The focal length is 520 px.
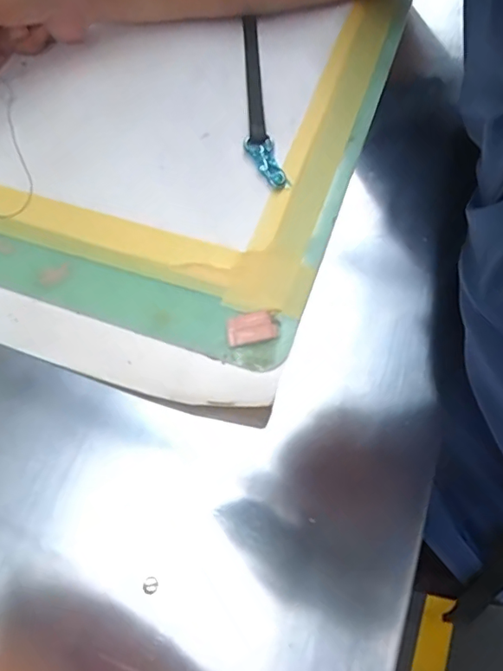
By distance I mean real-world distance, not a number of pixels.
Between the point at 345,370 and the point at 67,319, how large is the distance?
0.19 metres

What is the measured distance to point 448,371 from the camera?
33.7cm

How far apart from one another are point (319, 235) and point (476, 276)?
123 mm

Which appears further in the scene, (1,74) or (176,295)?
(1,74)

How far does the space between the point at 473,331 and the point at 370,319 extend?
8.3 centimetres

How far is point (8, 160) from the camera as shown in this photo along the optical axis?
449mm

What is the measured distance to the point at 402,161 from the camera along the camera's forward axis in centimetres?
40.1

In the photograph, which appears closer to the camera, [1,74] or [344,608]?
[344,608]

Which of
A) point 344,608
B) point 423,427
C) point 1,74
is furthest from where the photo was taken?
point 1,74

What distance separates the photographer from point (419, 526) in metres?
0.30

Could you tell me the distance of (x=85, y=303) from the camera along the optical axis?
1.168ft

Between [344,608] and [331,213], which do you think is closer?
[344,608]

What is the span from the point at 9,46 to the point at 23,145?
82mm

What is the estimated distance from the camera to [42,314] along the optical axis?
1.159 feet

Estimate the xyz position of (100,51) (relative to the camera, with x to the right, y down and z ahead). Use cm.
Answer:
(-13.0, -24.5, 44.5)

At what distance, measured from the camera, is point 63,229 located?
38.2 centimetres

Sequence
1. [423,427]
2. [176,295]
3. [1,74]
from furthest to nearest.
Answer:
[1,74]
[176,295]
[423,427]

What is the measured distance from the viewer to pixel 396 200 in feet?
1.26

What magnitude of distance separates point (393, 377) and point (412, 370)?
13 mm

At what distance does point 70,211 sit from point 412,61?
1.025 feet

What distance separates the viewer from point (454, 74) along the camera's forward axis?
0.44 m

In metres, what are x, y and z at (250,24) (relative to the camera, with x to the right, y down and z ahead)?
(-0.001, -0.271, 0.450)

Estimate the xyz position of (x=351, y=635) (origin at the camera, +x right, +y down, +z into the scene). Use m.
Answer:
(0.053, 0.158, 0.277)
